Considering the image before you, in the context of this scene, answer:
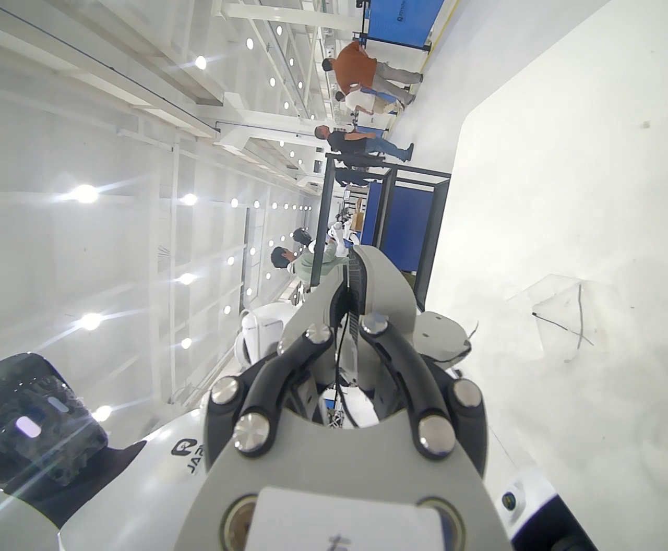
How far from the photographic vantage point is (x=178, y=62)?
343.6cm

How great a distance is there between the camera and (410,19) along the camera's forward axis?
334.9 cm

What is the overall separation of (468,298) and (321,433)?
561mm

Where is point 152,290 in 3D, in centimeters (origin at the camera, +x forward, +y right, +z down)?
(399.6, -321.0, 47.7)

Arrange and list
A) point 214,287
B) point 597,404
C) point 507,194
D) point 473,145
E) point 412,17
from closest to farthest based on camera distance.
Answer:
point 597,404 < point 507,194 < point 473,145 < point 412,17 < point 214,287

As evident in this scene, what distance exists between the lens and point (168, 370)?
436.9 centimetres

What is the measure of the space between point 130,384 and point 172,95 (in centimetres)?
479.0

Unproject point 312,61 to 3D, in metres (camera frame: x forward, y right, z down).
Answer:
(5.791, -0.758, -4.803)

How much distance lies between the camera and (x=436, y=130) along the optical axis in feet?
10.012

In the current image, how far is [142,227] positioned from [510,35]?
16.203 ft

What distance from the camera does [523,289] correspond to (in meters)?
0.390

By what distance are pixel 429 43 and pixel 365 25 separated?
1.017 meters

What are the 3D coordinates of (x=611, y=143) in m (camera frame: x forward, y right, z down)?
(0.268, 0.306, -0.136)

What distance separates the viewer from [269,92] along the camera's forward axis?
18.684ft

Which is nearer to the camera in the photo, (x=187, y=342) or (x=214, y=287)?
(x=187, y=342)

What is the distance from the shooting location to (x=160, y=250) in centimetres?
407.1

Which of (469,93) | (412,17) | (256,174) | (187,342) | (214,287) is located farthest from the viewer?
(256,174)

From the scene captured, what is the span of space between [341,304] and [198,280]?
5629mm

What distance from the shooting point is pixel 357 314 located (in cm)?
11.5

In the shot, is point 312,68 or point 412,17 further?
point 312,68

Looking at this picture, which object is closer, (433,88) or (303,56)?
(433,88)

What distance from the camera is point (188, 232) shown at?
179.03 inches

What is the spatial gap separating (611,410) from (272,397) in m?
0.348
